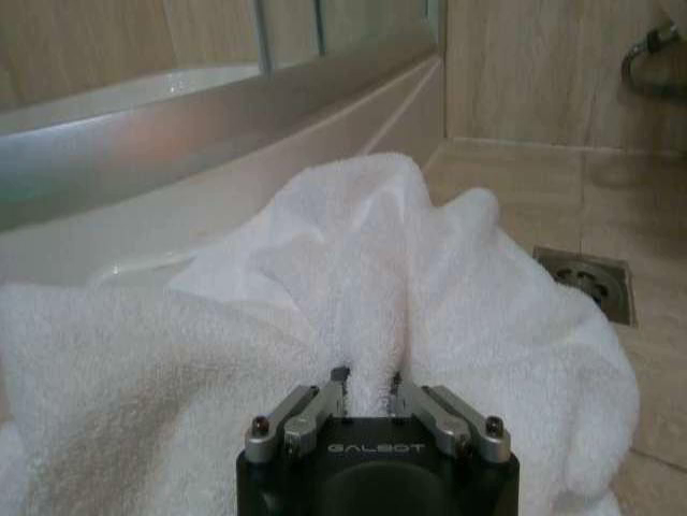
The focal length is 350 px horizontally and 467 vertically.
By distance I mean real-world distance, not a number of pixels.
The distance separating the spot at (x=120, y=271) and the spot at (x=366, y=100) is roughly 356 millimetres.
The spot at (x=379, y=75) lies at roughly 539 millimetres from the camera.
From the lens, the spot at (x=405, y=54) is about 611 millimetres away.
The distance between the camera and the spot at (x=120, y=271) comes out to 335 millimetres.
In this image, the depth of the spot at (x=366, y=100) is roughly 513 millimetres.
